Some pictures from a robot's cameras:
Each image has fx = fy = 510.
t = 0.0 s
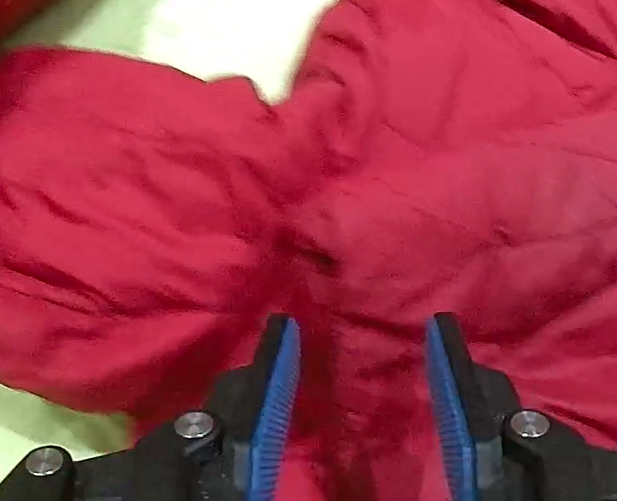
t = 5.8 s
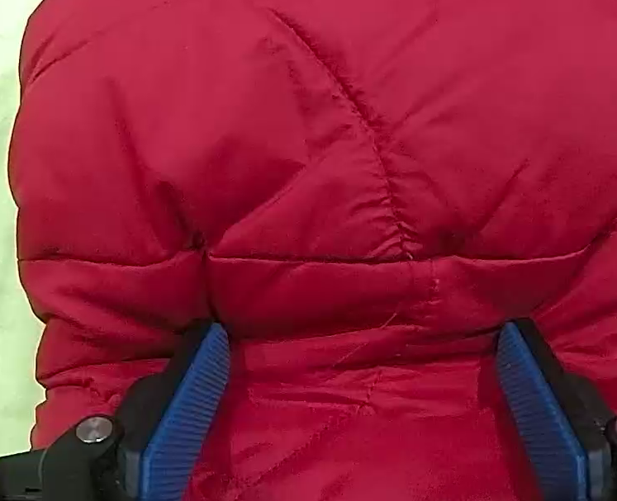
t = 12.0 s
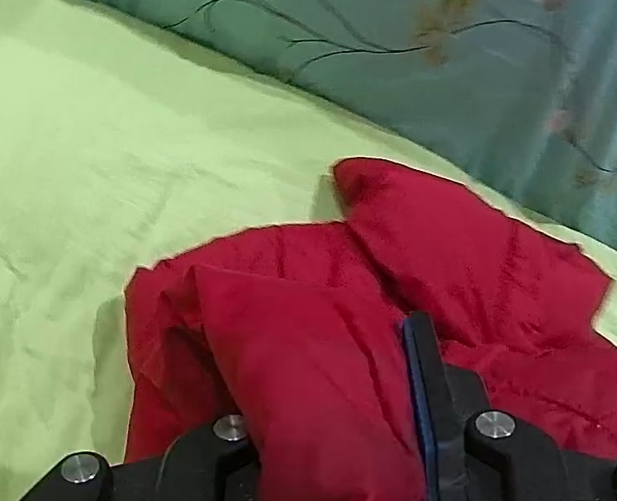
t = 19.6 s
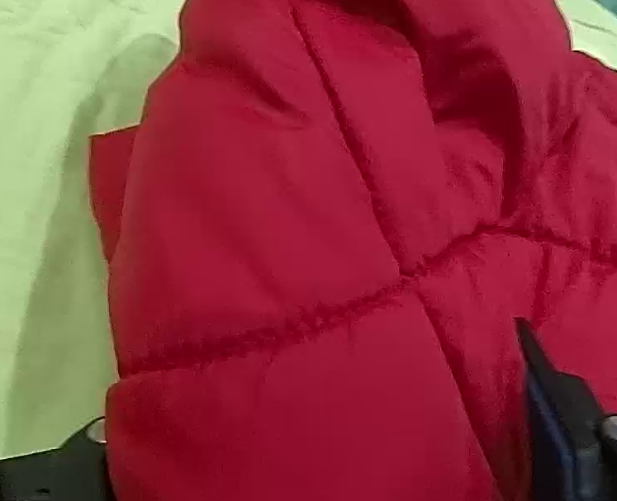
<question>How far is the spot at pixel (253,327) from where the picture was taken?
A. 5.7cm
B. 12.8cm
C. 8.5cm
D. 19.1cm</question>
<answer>C. 8.5cm</answer>
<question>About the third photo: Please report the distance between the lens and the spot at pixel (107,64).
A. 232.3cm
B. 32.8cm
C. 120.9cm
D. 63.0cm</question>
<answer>B. 32.8cm</answer>
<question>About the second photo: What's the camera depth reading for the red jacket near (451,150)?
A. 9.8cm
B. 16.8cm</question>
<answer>A. 9.8cm</answer>
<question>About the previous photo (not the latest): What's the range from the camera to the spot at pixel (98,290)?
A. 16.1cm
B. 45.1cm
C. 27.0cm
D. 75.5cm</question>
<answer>C. 27.0cm</answer>
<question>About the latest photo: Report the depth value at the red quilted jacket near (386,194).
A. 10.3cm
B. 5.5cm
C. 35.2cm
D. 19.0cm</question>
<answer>A. 10.3cm</answer>
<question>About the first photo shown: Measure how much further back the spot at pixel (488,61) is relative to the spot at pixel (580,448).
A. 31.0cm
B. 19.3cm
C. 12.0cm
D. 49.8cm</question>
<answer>C. 12.0cm</answer>
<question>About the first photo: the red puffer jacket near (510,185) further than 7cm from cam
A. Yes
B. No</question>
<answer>A. Yes</answer>
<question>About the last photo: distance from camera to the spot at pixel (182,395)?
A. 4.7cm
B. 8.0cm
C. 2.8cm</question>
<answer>B. 8.0cm</answer>
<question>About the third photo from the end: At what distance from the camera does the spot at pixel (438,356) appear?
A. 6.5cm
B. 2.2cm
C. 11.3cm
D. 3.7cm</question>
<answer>C. 11.3cm</answer>
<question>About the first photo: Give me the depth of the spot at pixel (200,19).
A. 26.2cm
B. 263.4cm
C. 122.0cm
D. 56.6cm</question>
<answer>A. 26.2cm</answer>
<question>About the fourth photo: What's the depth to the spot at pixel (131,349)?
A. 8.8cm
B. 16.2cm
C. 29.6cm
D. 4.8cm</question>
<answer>A. 8.8cm</answer>
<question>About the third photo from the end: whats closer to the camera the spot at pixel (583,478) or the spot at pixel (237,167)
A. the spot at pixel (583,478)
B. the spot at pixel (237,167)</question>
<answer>A. the spot at pixel (583,478)</answer>
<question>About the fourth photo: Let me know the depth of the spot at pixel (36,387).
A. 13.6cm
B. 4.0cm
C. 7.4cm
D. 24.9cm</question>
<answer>A. 13.6cm</answer>
